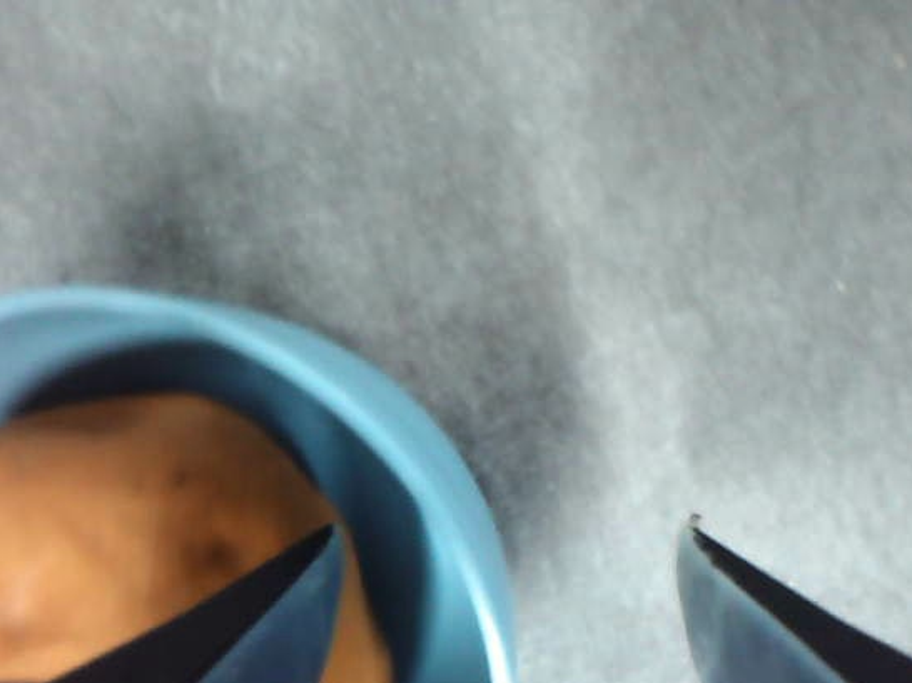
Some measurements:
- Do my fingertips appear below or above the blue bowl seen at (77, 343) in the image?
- Below
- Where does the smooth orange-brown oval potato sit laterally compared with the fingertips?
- Left by 59 millimetres
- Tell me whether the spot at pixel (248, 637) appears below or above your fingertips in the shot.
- Below
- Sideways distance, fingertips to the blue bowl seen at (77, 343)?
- Left by 70 millimetres
